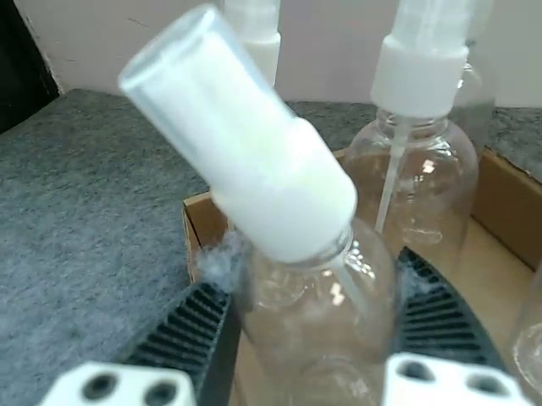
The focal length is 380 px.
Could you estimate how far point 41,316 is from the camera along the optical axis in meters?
0.209

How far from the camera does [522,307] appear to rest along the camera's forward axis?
168 millimetres

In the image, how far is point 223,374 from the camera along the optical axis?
0.310 feet

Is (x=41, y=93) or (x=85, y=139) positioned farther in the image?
(x=41, y=93)

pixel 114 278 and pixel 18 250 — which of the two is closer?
pixel 114 278

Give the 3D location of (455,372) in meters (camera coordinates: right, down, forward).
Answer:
(0.032, 0.030, 0.067)

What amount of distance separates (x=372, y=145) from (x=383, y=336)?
0.054 m

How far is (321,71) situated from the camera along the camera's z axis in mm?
329

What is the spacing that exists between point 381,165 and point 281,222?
5.7cm

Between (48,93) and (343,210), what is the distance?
492 millimetres

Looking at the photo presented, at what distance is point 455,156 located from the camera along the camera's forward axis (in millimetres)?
108

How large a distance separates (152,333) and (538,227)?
16.9 centimetres

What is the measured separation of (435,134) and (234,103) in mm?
65

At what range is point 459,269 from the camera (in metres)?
0.188

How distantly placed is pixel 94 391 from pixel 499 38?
0.313 m

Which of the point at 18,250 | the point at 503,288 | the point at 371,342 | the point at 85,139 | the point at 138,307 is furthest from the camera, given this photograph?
the point at 85,139

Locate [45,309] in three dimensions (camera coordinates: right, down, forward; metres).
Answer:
(-0.125, 0.059, 0.213)

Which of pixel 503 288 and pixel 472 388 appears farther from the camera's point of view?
pixel 503 288

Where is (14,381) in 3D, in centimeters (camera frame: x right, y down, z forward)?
(-12.2, 8.6, 18.1)

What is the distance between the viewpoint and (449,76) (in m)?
0.091

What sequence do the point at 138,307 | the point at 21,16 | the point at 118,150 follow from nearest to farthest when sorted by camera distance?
the point at 138,307 < the point at 118,150 < the point at 21,16

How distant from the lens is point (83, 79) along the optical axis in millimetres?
440

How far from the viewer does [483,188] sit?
0.197 metres
